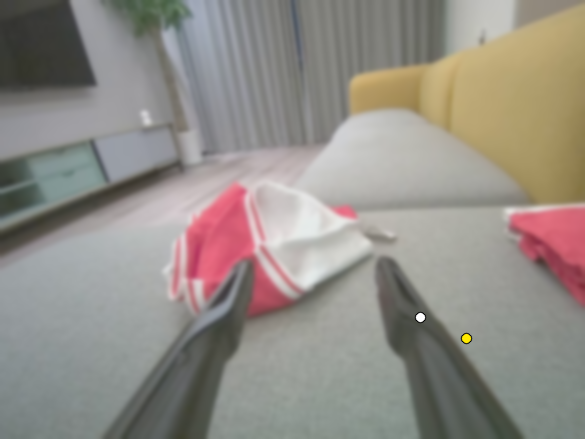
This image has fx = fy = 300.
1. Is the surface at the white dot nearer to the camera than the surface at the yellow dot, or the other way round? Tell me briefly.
Going with the surface at the white dot.
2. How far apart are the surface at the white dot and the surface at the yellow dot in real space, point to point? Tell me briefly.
approx 0.18 m
